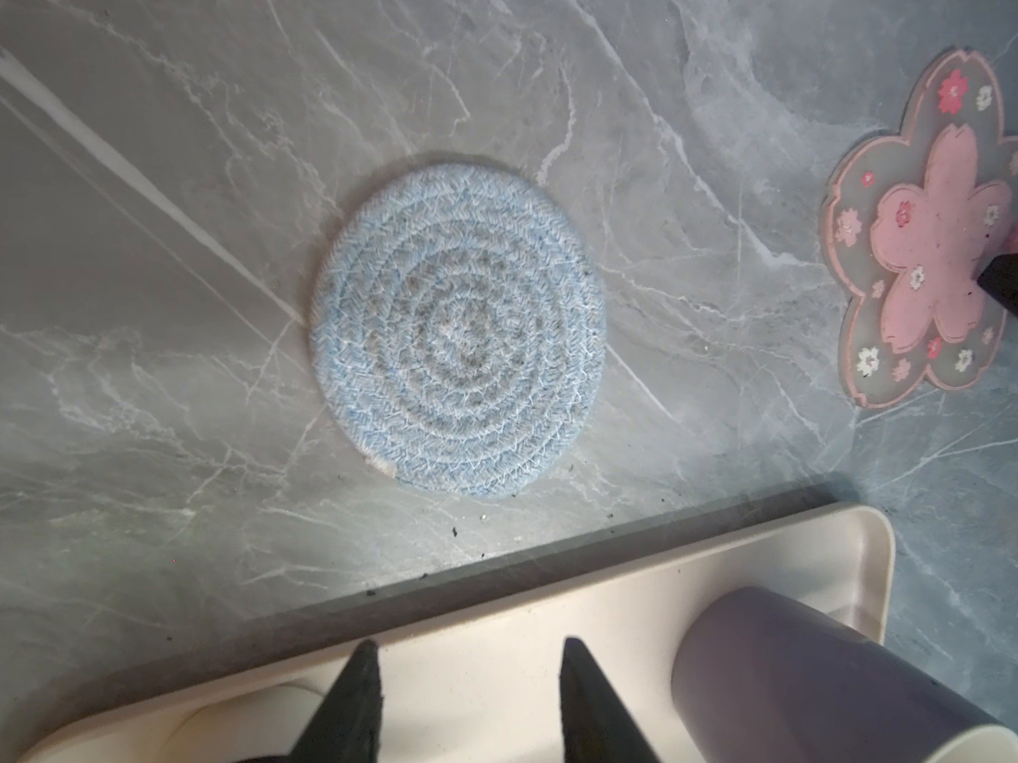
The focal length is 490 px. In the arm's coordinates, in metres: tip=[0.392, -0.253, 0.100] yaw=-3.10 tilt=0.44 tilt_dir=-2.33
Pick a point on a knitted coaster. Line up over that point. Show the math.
Knitted coaster: pixel (457, 308)
Where the gripper would land: (390, 505)
Error right in the picture ≈ 0.023 m
Error up in the picture ≈ 0.065 m
Picture right, in the arm's axes = (cos(yaw), sin(yaw)) = (cos(-3.10), sin(-3.10)) = (-0.999, -0.042)
Picture up, in the arm's axes = (-sin(yaw), cos(yaw)) = (0.042, -0.999)
Move = error right · picture right + error up · picture up = 0.023 · (-0.999, -0.042) + 0.065 · (0.042, -0.999) = (-0.020, -0.066) m
Target = tip + move = (0.392, -0.253) + (-0.020, -0.066) = (0.372, -0.319) m
Distance to move = √((-0.020)² + (-0.066)²) = 0.069 m
Lined up to begin with (within 0.02 m)? 0.069 ≥ 0.02, so no
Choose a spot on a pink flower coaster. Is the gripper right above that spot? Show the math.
Pink flower coaster: pixel (937, 194)
Where the gripper would land: (390, 505)
Error right in the picture ≈ 0.263 m
Error up in the picture ≈ 0.114 m
Picture right, in the arm's axes = (cos(yaw), sin(yaw)) = (cos(-3.10), sin(-3.10)) = (-0.999, -0.042)
Picture up, in the arm's axes = (-sin(yaw), cos(yaw)) = (0.042, -0.999)
Move = error right · picture right + error up · picture up = 0.263 · (-0.999, -0.042) + 0.114 · (0.042, -0.999) = (-0.258, -0.125) m
Target = tip + move = (0.392, -0.253) + (-0.258, -0.125) = (0.134, -0.378) m
Distance to move = √((-0.258)² + (-0.125)²) = 0.287 m
Lined up (within 0.02 m)? 0.287 ≥ 0.02, so no
